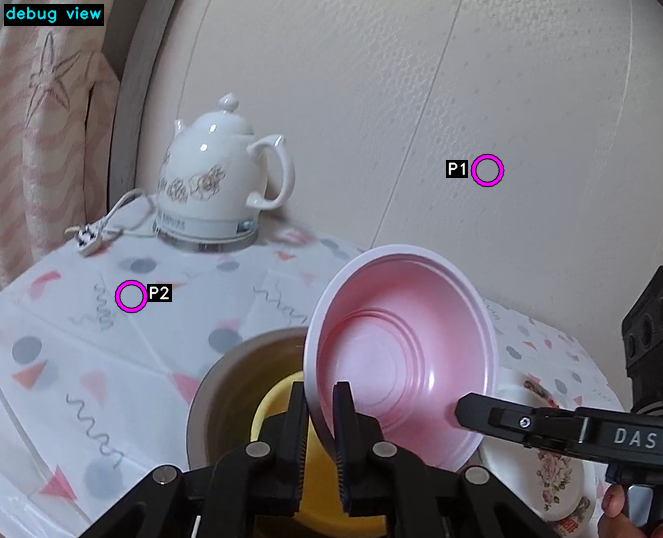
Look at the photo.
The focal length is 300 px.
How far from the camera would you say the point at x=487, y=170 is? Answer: 44.9cm
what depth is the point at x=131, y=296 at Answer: 24.5cm
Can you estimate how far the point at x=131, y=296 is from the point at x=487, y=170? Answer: 54.0cm
